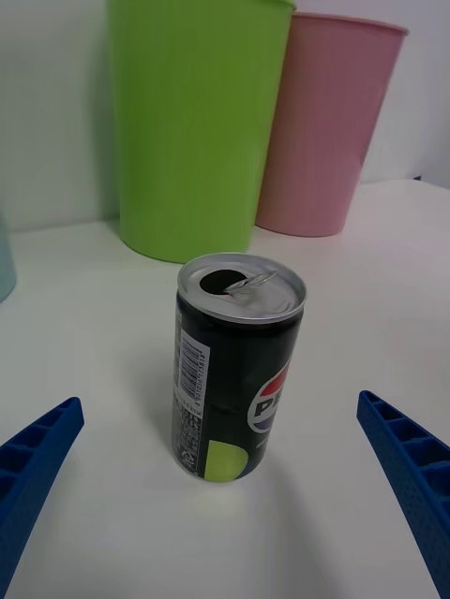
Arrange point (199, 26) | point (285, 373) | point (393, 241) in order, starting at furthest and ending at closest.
1. point (393, 241)
2. point (199, 26)
3. point (285, 373)

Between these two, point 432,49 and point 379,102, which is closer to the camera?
point 379,102

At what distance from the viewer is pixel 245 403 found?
6.04 inches

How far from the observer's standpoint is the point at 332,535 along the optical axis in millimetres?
167

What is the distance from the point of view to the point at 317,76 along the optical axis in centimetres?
36.5

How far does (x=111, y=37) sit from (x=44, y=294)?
0.218 meters

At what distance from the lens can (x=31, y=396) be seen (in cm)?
22.0

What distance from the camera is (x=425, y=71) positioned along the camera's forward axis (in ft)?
2.111

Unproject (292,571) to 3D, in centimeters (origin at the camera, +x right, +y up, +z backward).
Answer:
(2.9, -11.3, -15.3)

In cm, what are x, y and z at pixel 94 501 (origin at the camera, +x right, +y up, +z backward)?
(-6.1, -9.4, -17.2)

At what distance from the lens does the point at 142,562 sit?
152 millimetres

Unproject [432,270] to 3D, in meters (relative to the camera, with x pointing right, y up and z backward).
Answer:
(0.240, 0.035, -0.420)

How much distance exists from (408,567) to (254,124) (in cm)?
32.0

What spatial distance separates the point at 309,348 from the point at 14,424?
0.661 ft

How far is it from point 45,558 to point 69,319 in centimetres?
16.8

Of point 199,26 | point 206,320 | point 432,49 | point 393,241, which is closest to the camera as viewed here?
point 206,320

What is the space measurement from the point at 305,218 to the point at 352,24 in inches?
7.55

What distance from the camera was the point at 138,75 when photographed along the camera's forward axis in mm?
289

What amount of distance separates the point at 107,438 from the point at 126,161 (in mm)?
250

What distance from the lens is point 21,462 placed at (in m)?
0.119

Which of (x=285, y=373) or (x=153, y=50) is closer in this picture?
(x=285, y=373)

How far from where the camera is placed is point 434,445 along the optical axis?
0.388 feet

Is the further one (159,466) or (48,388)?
(48,388)
